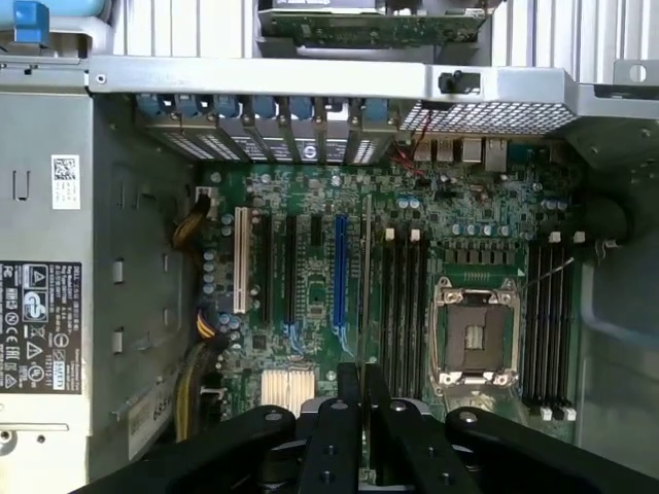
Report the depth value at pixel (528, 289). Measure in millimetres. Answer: 343 millimetres
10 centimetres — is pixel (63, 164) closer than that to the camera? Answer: no
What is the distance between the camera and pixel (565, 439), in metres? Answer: 0.348 metres
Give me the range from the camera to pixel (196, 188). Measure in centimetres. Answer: 33.6 centimetres
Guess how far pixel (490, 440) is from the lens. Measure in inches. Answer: 3.6 inches
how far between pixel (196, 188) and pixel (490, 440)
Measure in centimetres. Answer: 30.1 centimetres
